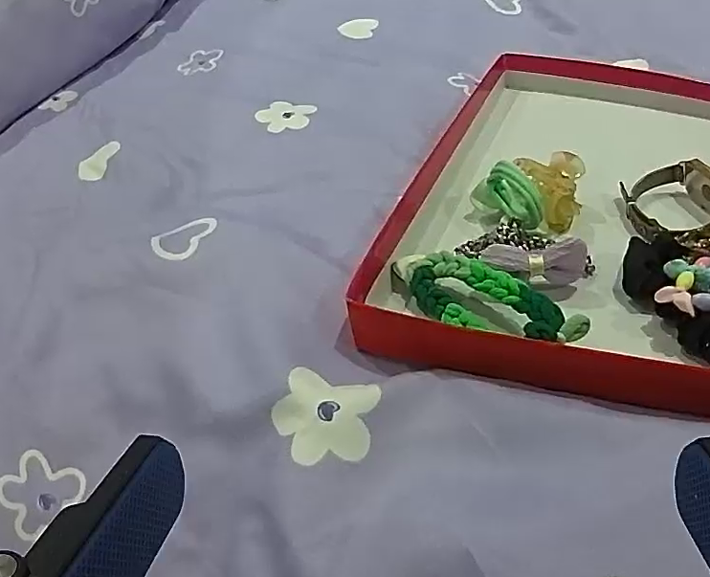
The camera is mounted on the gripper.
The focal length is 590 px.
depth of point (x=563, y=425):
19.6 centimeters
farther from camera (point (x=251, y=12) vs point (x=410, y=426)):
point (x=251, y=12)
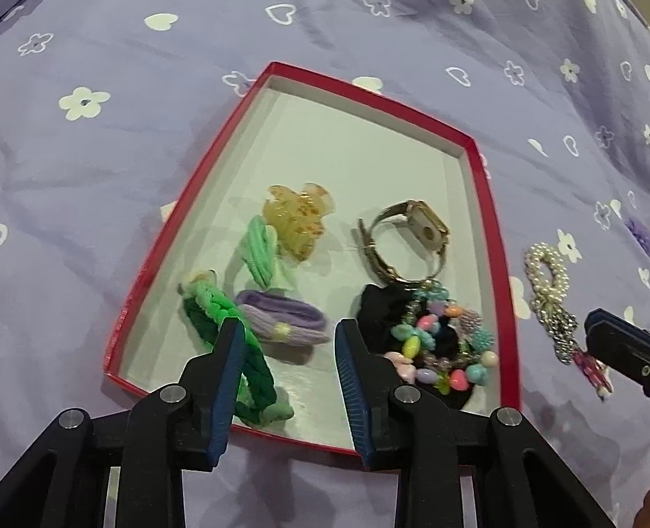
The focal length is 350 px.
depth of point (x=304, y=513):
12.7 centimeters
farther from camera (point (x=446, y=9) vs point (x=233, y=507)):
point (x=446, y=9)
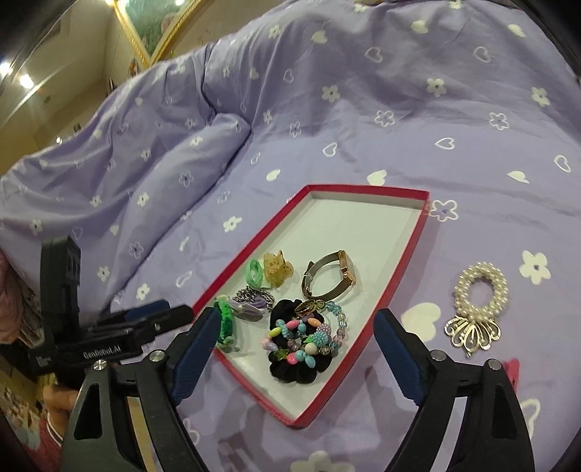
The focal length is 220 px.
depth of point (x=138, y=256):
49.7 centimeters
farther from camera (point (x=144, y=106) vs point (x=410, y=267)):
point (x=144, y=106)
